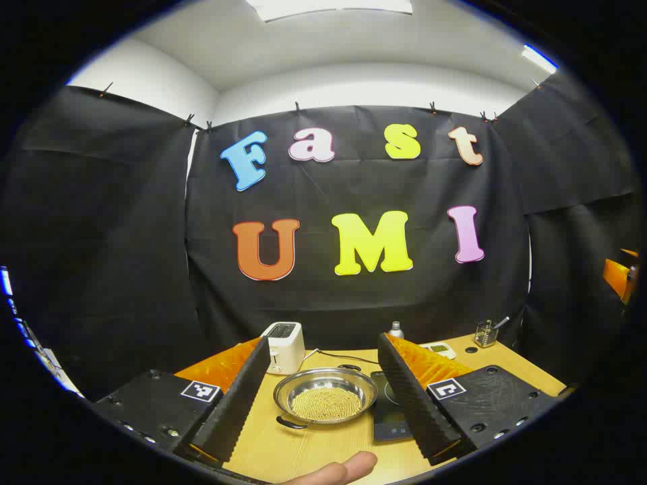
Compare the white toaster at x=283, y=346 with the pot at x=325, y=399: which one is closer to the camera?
the pot
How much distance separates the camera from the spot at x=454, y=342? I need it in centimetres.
roughly 67.1 centimetres
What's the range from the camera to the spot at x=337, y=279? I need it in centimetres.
roughly 93.0 centimetres
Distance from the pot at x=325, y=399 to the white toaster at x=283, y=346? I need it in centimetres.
roughly 22.8 centimetres
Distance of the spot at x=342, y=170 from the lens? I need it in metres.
roughly 0.993 metres
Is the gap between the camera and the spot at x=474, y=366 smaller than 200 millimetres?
no
